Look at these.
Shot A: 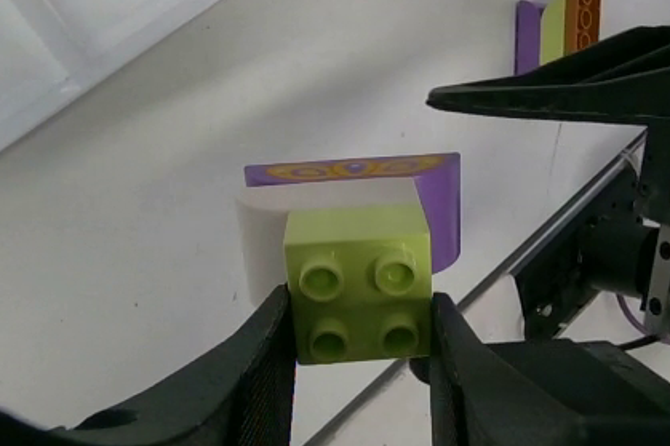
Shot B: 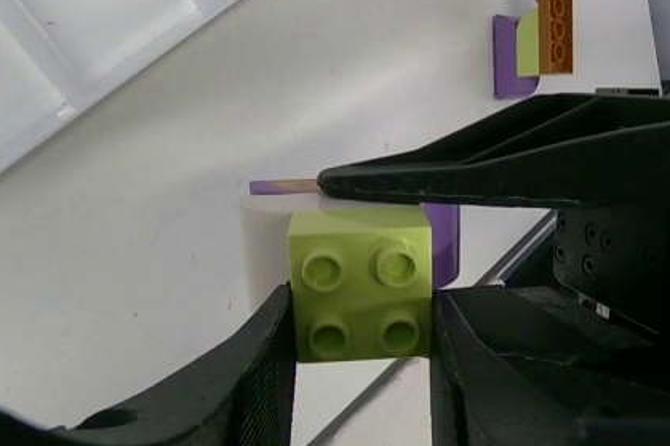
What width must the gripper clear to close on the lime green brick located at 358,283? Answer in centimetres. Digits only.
3.1
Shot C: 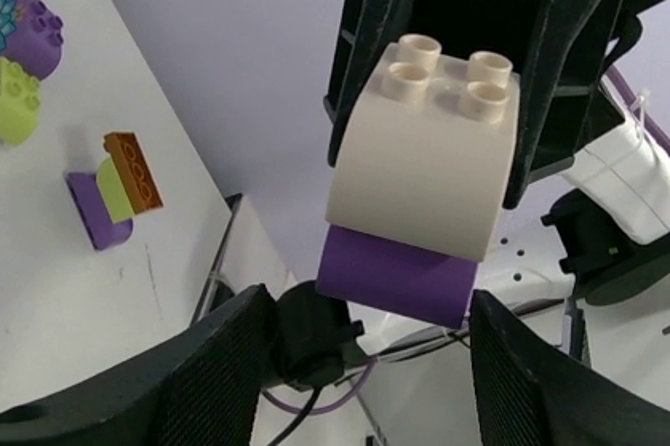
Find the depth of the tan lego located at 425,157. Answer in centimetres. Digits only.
11.6
